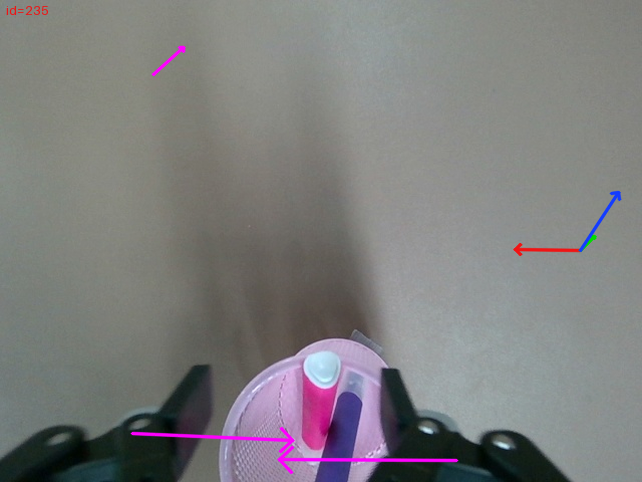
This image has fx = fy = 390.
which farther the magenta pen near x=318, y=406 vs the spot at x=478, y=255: The spot at x=478, y=255.
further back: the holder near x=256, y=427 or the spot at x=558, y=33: The spot at x=558, y=33.
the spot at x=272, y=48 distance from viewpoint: 11.6 inches.
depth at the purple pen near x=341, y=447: 7.3 inches.
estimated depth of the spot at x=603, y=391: 9.6 inches.
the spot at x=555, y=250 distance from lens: 10.1 inches.
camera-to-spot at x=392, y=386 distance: 5.4 inches.
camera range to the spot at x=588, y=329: 9.8 inches.
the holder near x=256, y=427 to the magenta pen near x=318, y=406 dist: 1.4 inches.
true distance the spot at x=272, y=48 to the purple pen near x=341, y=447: 10.8 inches.
